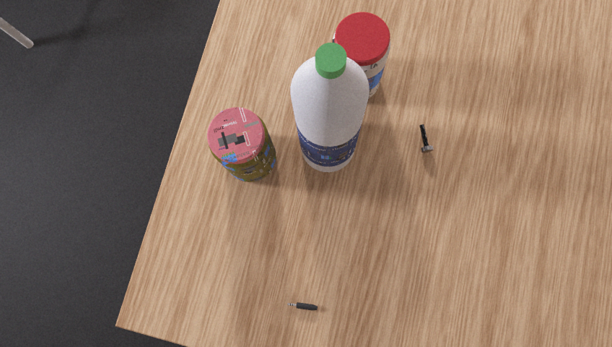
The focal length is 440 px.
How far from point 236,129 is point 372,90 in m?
0.235

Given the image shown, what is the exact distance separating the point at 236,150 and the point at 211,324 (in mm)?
277

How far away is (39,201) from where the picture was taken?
136.7 cm

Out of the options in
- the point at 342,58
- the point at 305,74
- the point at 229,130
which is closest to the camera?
the point at 342,58

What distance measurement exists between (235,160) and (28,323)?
1113mm

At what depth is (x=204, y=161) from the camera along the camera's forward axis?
28.30 inches

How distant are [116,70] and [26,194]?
48.3cm

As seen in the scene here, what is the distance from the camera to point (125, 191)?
136.2 cm

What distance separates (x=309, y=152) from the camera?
0.616m

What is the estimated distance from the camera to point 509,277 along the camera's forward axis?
2.173 ft

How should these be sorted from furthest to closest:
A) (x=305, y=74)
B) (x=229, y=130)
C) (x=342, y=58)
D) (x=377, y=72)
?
(x=377, y=72) → (x=229, y=130) → (x=305, y=74) → (x=342, y=58)

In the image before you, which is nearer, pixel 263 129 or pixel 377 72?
pixel 263 129

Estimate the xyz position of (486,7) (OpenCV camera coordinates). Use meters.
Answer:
(0.311, -0.285, 0.755)

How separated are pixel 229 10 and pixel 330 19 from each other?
7.05 inches

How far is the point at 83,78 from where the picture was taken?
1.447 metres

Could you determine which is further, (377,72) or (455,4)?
(455,4)

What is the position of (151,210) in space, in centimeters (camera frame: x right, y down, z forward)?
(-47.5, 11.2, 134.7)

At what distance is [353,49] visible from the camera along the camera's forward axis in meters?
0.592

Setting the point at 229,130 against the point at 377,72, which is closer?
the point at 229,130

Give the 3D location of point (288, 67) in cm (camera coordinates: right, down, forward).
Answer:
(-3.0, -18.0, 74.7)

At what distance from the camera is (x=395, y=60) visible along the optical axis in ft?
2.435

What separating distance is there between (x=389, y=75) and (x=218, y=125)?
12.31 inches

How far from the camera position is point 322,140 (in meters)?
0.531
